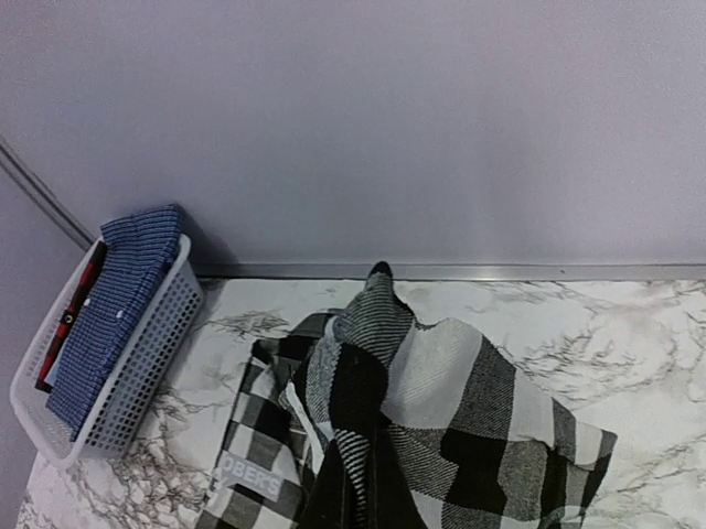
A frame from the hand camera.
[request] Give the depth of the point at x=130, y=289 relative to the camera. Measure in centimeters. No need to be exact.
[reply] Around 49 cm.
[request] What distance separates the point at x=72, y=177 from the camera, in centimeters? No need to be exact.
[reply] It's roughly 50 cm from the lens.
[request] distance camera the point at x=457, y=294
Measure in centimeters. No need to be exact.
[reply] The camera is 41 cm from the point at x=457, y=294.
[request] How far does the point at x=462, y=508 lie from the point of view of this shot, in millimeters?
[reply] Roughly 95 mm.
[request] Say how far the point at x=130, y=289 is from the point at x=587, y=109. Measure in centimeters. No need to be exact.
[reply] Roughly 58 cm in a straight line.
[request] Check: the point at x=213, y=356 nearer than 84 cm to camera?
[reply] yes
